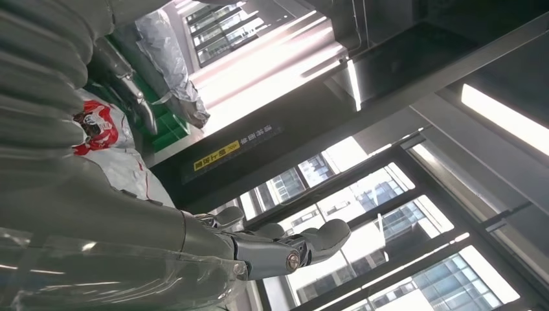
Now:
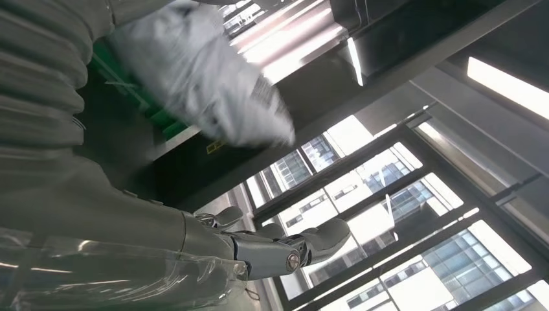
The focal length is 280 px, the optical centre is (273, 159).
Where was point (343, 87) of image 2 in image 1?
[338, 111]
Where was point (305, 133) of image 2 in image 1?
[299, 154]
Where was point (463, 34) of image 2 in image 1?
[458, 66]
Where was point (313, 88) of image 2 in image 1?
[309, 109]
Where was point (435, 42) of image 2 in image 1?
[431, 72]
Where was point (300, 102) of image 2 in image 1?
[295, 122]
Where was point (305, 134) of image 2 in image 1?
[298, 155]
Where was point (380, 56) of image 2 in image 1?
[377, 81]
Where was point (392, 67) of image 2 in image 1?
[388, 94]
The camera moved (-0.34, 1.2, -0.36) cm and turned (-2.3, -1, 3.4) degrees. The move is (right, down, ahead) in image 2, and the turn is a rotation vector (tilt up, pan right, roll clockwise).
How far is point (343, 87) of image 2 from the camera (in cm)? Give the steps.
Match in image 1: (338, 111)
Lens distortion: small
With the camera's turn undone = (338, 111) rotated by (2.3, 1, -3.4) degrees = (340, 95)
Disparity in y = 95 - 87 = 8 px, too small to triangulate
Depth by eye ~ 42.8 cm
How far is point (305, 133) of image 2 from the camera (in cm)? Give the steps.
Match in image 1: (299, 154)
Lens distortion: small
With the camera's turn undone = (299, 154) rotated by (2.3, 1, -3.4) degrees = (303, 141)
Disparity in y = 141 - 133 = 8 px, too small to triangulate
Depth by eye ~ 41.7 cm
